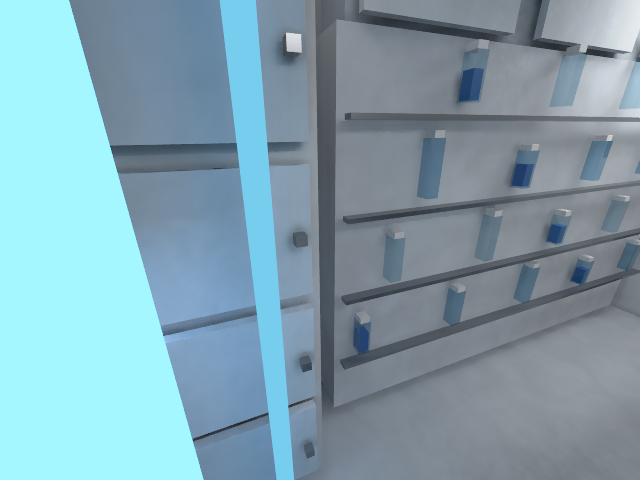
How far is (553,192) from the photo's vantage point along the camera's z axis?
178.2 cm

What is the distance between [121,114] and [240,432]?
1.248 metres

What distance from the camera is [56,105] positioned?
0.148 meters

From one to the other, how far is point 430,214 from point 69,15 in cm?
162.9

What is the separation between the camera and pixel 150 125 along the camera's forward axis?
0.681 m

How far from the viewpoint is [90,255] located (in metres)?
0.161

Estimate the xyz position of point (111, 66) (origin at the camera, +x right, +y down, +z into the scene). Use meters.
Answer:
(-0.483, -0.402, 0.618)

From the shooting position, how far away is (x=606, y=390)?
201.4 centimetres

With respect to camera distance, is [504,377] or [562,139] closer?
[562,139]

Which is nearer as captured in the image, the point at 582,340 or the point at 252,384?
the point at 252,384

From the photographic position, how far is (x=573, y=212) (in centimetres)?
210.0

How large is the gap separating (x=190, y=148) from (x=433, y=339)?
1821mm

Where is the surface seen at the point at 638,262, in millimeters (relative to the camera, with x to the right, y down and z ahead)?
(3282, 232, 2753)

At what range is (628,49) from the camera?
1.654 meters

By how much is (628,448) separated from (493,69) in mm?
2402

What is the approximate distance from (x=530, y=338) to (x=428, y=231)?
1.895m

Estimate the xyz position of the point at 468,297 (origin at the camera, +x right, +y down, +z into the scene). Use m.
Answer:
(1.104, 0.428, 1.987)

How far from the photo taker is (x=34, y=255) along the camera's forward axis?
0.115 metres

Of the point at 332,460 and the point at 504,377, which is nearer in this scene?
the point at 332,460

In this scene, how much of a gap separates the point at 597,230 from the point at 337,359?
252.2 cm

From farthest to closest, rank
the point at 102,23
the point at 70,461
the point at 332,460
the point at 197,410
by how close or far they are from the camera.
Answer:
1. the point at 332,460
2. the point at 197,410
3. the point at 102,23
4. the point at 70,461

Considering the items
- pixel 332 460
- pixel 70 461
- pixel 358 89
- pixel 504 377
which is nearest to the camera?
pixel 70 461

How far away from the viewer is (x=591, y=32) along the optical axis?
4.935ft
